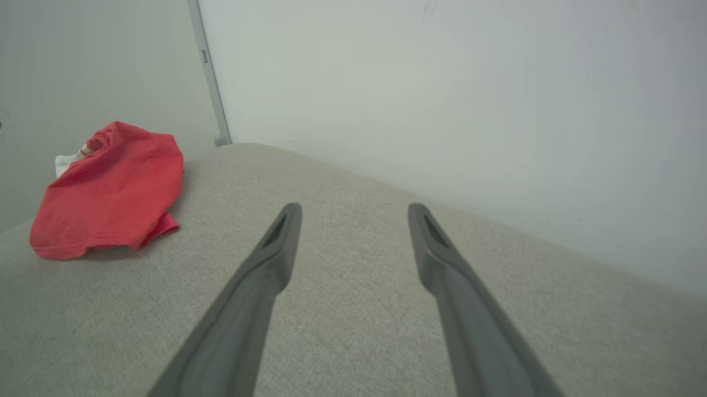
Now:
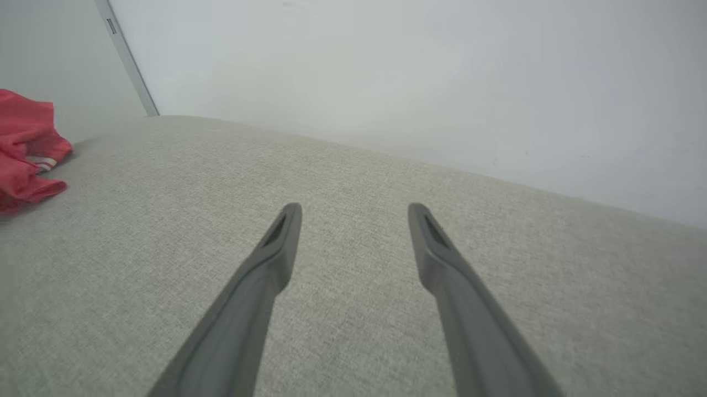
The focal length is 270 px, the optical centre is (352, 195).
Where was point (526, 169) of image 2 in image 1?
[578, 234]
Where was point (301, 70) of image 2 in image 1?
[374, 120]
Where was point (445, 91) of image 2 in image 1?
[508, 156]
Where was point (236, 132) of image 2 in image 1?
[319, 171]
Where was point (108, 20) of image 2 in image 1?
[203, 52]
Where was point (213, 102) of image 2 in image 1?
[284, 133]
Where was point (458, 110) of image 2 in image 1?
[519, 173]
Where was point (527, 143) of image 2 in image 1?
[582, 211]
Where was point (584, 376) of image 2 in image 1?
out of view
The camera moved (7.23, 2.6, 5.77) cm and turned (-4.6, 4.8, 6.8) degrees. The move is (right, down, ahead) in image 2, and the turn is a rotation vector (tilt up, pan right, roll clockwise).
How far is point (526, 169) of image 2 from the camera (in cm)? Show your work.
Match in image 1: (578, 234)
Lens distortion: too large to triangulate
Depth ≈ 40.7 cm
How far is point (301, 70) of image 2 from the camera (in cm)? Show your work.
Match in image 1: (374, 120)
Lens distortion: small
Corrected for the turn = (374, 120) rotated by (4.6, -4.8, -6.8) degrees = (341, 95)
Shift in x = 341 - 301 = 40 px
Pixels from centre = 341 - 352 = -11 px
Depth = (focal length · move right - pixels from centre · move ahead) / shift = (270 · 7.23 - (-11) · 5.77) / 40 = (1952.1 - (-63.47)) / 40 = 2015.57 / 40 = 50.4 cm
